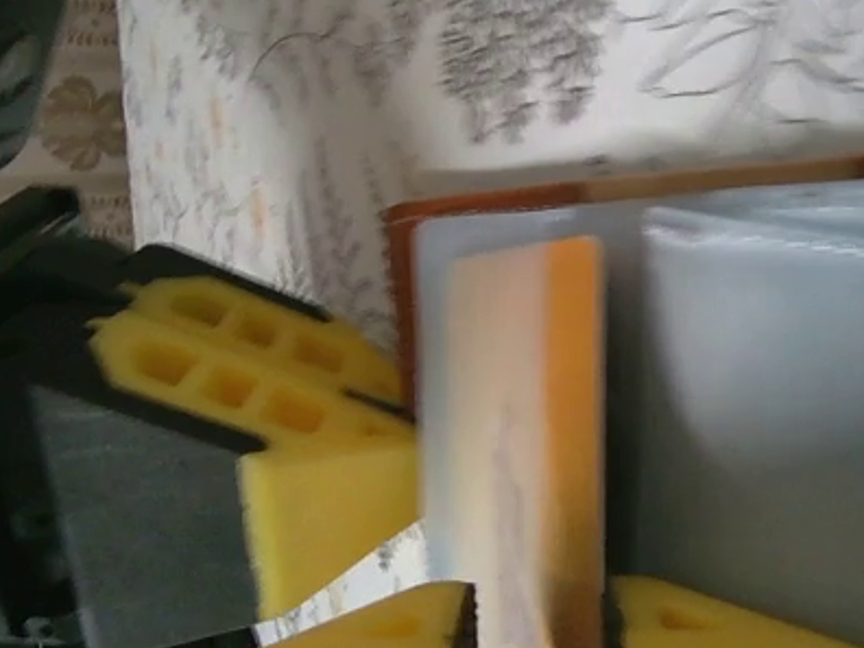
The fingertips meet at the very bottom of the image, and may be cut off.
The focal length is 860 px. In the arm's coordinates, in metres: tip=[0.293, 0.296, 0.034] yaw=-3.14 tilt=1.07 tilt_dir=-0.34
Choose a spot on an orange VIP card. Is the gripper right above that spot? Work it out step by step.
Orange VIP card: pixel (524, 343)
Where the gripper would land: (575, 606)
Gap right in the image ≈ -0.015 m
Gap up in the image ≈ 0.027 m
Image right, in the arm's axes = (cos(yaw), sin(yaw)) = (cos(-3.14), sin(-3.14)) = (-1.000, -0.002)
Image up, in the arm's axes = (-sin(yaw), cos(yaw)) = (0.002, -1.000)
Move = gap right × image right + gap up × image up = -0.015 × (-1.000, -0.002) + 0.027 × (0.002, -1.000) = (0.015, -0.027) m
Goal = tip + move = (0.293, 0.296) + (0.015, -0.027) = (0.308, 0.269) m
Distance to move = √(0.015² + (-0.027)²) = 0.031 m
Lined up (within 0.02 m)? 0.031 ≥ 0.02, so no
